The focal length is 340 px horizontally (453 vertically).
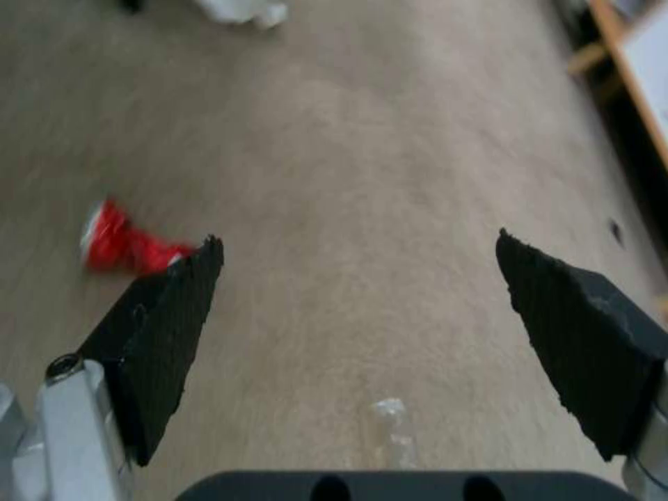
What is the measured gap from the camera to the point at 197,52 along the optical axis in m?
0.423

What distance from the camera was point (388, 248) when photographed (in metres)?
0.471

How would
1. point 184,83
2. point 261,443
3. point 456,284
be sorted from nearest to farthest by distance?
point 261,443
point 184,83
point 456,284

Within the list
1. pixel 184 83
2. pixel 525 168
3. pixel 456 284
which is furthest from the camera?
pixel 525 168

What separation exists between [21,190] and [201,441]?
0.727 ft

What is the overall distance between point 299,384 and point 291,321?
5.1cm

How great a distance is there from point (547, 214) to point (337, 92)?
0.534m

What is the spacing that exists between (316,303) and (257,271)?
0.237ft

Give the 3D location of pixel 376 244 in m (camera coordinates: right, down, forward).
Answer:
(0.054, -0.005, 0.464)

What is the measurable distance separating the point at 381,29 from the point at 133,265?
1.855 ft

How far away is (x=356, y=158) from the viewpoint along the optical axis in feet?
1.649

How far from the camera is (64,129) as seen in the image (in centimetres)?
31.6

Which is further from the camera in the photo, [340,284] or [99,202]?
[340,284]

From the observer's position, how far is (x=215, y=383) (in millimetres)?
308

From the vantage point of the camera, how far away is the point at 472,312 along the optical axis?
514 millimetres

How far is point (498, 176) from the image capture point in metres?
0.700

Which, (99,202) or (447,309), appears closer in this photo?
(99,202)

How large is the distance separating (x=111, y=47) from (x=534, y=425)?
2.180 feet

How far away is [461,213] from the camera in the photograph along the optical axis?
1.927 feet

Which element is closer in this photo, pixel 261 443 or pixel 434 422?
pixel 261 443

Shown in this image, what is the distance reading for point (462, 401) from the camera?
0.445 meters

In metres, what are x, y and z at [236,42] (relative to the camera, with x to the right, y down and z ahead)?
(-0.139, -0.214, 0.463)

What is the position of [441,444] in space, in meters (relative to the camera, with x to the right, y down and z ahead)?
(0.125, 0.176, 0.405)
